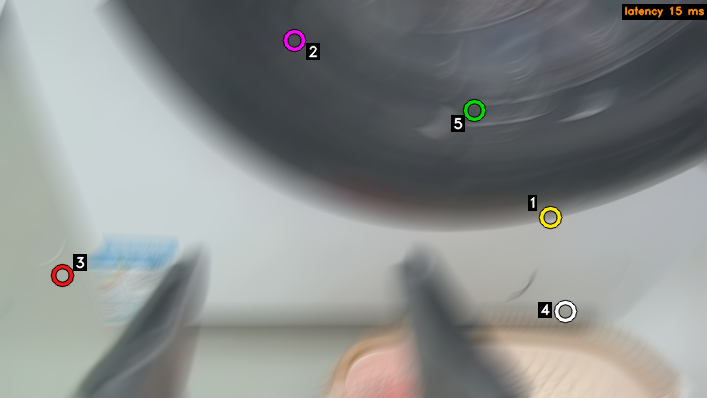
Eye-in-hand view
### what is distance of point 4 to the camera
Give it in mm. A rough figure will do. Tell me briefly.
It's roughly 549 mm from the lens.

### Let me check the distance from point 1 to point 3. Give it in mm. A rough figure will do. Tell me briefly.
About 523 mm, straight-line.

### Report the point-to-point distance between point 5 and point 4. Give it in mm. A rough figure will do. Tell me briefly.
It's about 318 mm.

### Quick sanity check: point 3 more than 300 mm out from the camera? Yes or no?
yes

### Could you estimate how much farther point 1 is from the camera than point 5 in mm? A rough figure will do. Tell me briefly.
It's 92 mm farther away.

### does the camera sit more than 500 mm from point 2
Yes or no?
no

